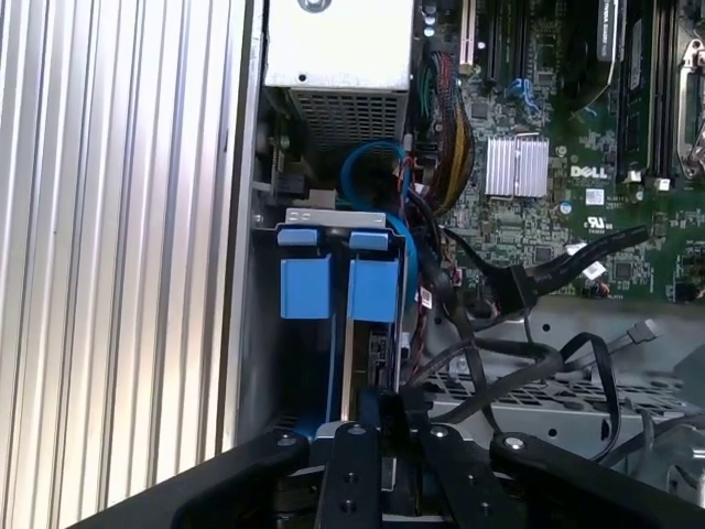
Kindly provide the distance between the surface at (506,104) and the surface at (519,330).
16.9 centimetres.
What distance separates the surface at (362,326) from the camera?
19.5 centimetres.
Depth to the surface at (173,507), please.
8.0 centimetres.
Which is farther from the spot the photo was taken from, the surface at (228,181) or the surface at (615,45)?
The surface at (228,181).
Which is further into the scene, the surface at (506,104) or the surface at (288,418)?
The surface at (506,104).
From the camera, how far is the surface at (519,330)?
32.9 centimetres.
